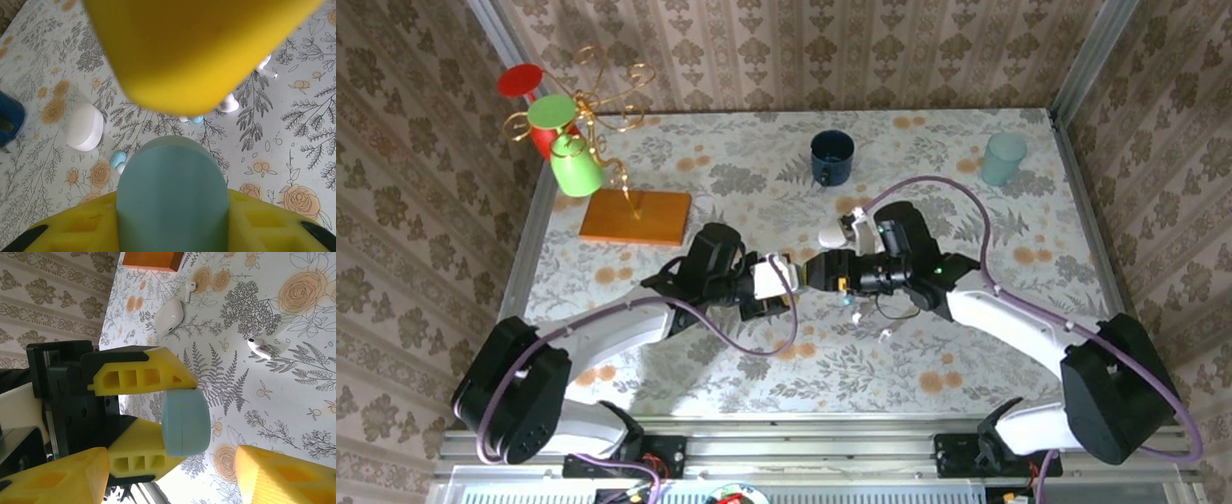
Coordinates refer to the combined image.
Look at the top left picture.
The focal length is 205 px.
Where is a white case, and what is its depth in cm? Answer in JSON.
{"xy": [84, 126], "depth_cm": 24.1}
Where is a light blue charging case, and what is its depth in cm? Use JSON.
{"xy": [173, 193], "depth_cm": 6.8}
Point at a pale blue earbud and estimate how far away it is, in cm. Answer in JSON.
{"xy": [117, 157], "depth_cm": 22.3}
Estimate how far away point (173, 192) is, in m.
0.068
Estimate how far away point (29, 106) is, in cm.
33.0
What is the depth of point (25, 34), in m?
0.446
